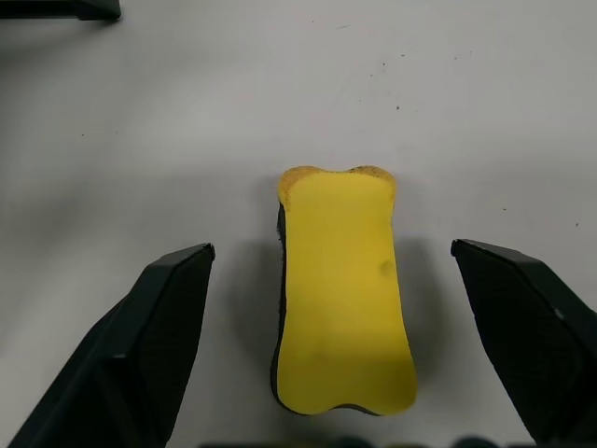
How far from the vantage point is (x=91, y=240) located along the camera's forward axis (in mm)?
121

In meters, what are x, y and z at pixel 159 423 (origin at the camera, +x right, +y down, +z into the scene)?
(-0.025, 0.037, 0.067)

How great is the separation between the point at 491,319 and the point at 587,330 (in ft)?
0.078

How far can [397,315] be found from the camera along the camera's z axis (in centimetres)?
9.6

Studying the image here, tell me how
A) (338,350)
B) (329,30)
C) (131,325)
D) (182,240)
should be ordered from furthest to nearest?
(329,30) > (182,240) > (338,350) > (131,325)

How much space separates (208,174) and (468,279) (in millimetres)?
92

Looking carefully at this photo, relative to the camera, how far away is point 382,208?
11.1cm

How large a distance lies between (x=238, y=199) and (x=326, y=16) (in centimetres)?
10.5

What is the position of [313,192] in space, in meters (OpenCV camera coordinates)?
(0.006, -0.009, 0.110)

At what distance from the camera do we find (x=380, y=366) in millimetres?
90

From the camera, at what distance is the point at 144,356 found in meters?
0.062

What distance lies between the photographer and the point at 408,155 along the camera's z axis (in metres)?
0.140

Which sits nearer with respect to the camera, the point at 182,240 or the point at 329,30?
the point at 182,240

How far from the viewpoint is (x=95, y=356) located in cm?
5.9

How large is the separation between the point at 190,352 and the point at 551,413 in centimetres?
7.1

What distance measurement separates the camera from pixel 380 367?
0.295 ft

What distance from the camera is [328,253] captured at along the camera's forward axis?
4.02 inches

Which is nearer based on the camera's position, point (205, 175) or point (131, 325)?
point (131, 325)

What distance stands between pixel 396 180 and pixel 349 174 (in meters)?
0.029

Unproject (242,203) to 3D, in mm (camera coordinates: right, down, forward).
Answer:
(-18, -7, 129)

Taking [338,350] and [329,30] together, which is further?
[329,30]

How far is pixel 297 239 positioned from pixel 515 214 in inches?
3.15

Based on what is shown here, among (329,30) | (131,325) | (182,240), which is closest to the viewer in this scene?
(131,325)
